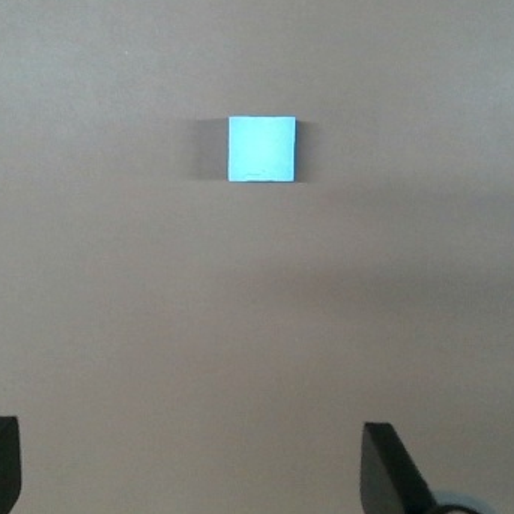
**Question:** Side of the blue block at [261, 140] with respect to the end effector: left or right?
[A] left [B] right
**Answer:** B

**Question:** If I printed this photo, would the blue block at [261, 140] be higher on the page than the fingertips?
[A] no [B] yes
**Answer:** B

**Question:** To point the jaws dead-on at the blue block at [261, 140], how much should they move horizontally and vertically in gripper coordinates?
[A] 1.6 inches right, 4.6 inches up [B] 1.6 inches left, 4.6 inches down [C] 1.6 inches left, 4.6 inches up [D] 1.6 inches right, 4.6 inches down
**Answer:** A

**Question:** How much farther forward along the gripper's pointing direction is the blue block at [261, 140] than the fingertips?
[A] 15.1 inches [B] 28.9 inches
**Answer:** A

